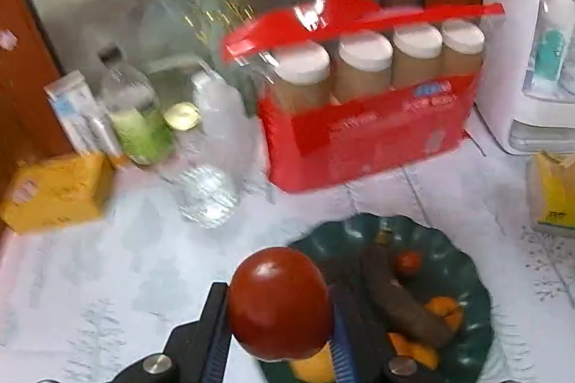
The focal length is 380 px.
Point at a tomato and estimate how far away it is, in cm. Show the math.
Location: (280, 314)
Opposite edges: (226, 305), (329, 302)
Size in the image = sqrt((329 - 226)^2 + (305 - 302)^2) = 103 px
Physical size: about 3.0 cm
Depth = focal length * physical size / size in the image = 380 * 3.0 / 103 = 11.1 cm
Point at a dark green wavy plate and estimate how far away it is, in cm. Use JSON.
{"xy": [446, 272], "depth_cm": 36.2}
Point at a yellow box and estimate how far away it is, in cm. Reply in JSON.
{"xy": [67, 190], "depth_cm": 48.8}
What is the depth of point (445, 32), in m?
0.358
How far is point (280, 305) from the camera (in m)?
0.102
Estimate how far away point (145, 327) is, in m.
0.386
